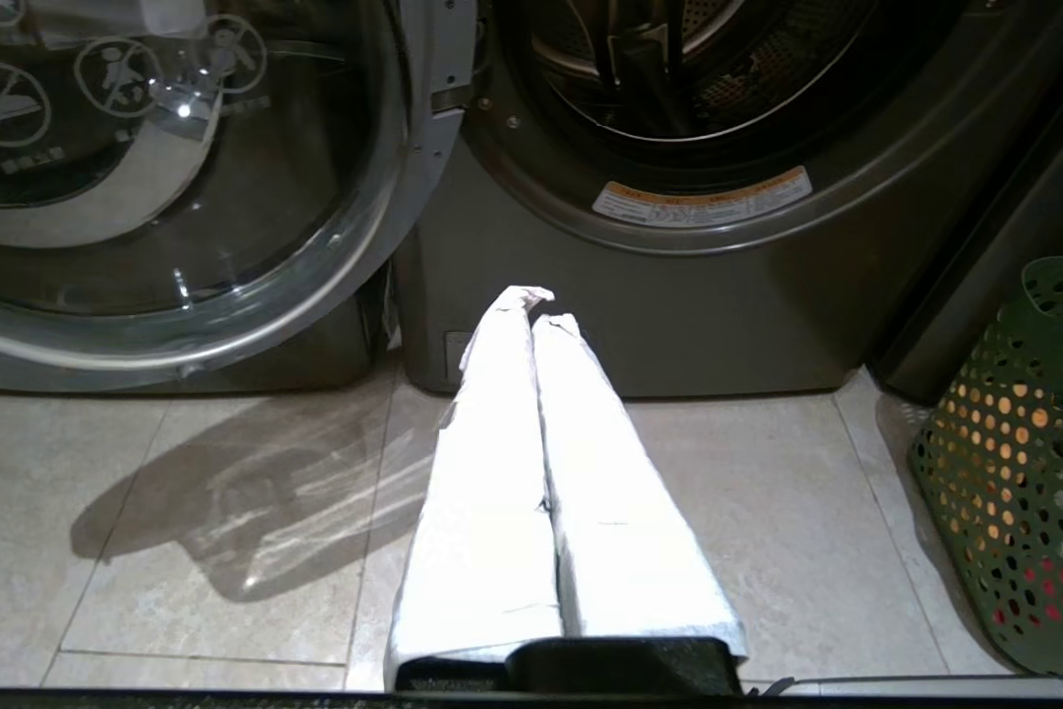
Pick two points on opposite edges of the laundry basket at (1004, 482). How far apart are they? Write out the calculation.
Physical size ≈ 37.2 cm
Opposite edges: (1004, 307), (1004, 652)
Size in pixels = 652 − 307 = 345 px
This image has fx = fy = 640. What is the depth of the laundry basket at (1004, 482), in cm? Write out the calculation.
Depth = focal length × physical size ÷ size in pixels = 640 × 37.2 ÷ 345 = 69.0 cm
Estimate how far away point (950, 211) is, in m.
0.704
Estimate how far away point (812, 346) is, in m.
0.861
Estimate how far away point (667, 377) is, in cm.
89.4
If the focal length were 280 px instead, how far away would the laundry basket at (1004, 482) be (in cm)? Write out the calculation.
Depth = focal length × physical size ÷ size in pixels = 280 × 37.2 ÷ 345 = 30.2 cm
